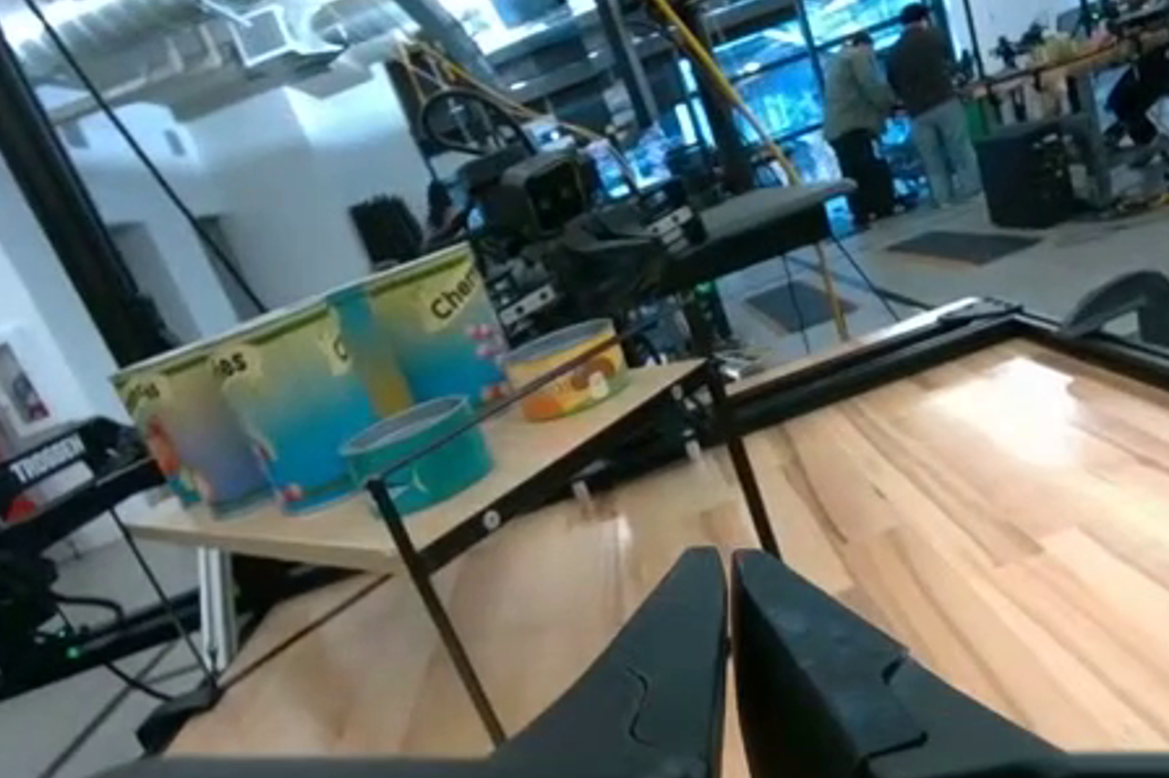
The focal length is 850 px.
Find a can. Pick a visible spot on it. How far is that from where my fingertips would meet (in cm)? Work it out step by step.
Where the fingertips would meet: pixel (734, 578), depth ≈ 10.9 cm
Can: pixel (285, 374), depth ≈ 42.1 cm
Forward = object depth − fingertip depth = 42.1 − 10.9 = 31.2 cm
Right of the fingertips ≈ -19.3 cm
Down from the fingertips ≈ -4.8 cm
Total distance = √(forward² + right² + down²) = √(31.2² + (-19.3)² + (-4.8)²) = 37.0 cm
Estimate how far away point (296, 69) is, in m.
5.105
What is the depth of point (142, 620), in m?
0.810
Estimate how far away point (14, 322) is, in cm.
472.9
